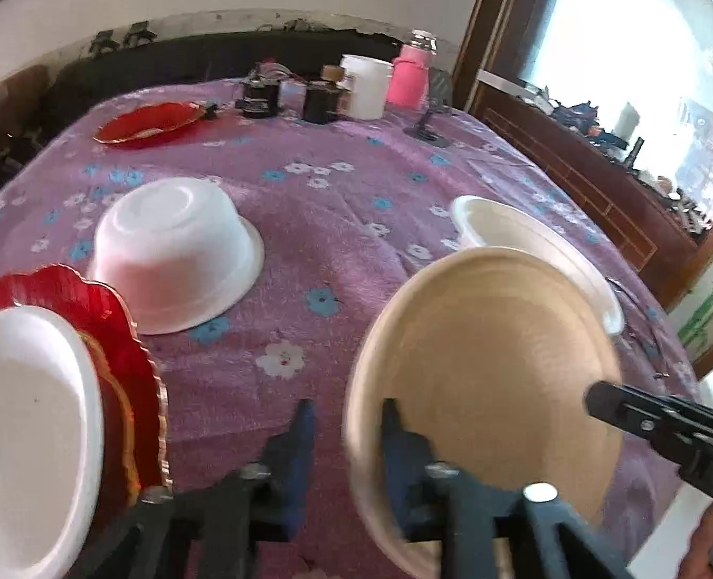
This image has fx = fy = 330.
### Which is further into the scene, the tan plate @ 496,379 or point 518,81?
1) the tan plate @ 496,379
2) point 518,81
2

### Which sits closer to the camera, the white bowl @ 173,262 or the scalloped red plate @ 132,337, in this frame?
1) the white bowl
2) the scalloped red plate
2

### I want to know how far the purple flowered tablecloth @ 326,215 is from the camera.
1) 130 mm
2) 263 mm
2

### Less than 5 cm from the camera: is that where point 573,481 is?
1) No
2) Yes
1

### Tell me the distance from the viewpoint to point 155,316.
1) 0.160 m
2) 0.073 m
1

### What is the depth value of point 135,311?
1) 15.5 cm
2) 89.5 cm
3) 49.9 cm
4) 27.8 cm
1

